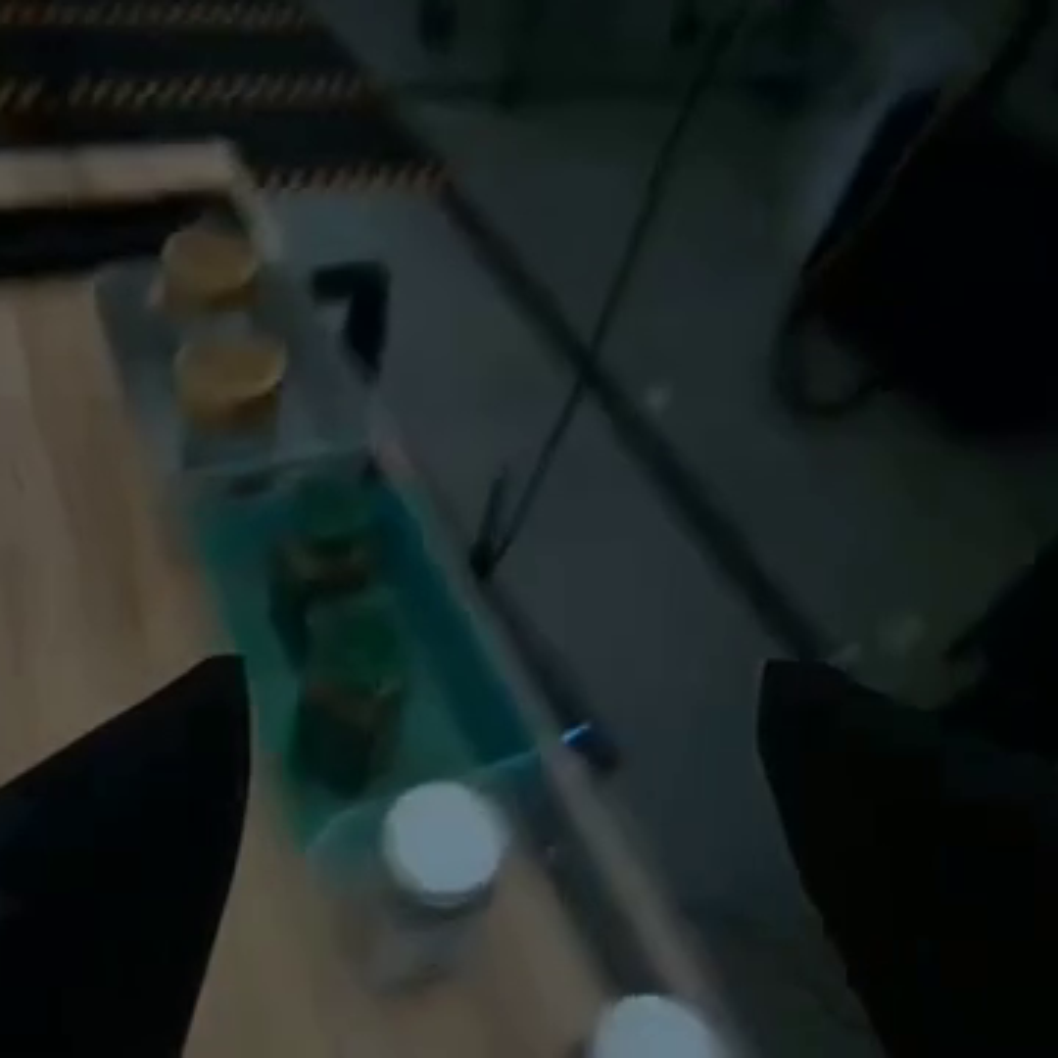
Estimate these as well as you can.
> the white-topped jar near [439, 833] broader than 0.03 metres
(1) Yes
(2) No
1
